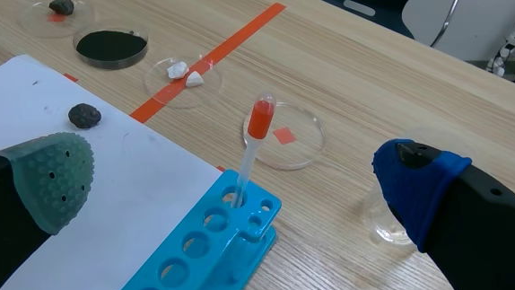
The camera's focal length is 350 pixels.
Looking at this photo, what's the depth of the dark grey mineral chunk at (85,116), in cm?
The depth is 36 centimetres.
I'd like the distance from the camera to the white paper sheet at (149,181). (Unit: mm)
It's about 335 millimetres away.
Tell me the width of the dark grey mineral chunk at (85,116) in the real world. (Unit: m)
Probably around 0.03 metres.
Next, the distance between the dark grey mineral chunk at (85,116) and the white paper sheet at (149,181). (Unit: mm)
I'd say 99 millimetres.
